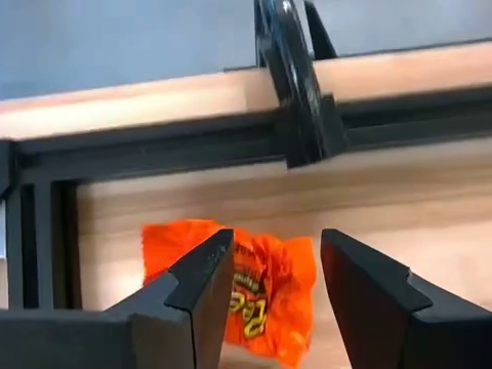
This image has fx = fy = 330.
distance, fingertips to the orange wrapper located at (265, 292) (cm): 3.9
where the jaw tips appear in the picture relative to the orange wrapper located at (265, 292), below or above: above
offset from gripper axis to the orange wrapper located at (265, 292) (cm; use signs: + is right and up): -0.5, -3.4
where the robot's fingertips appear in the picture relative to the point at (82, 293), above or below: above
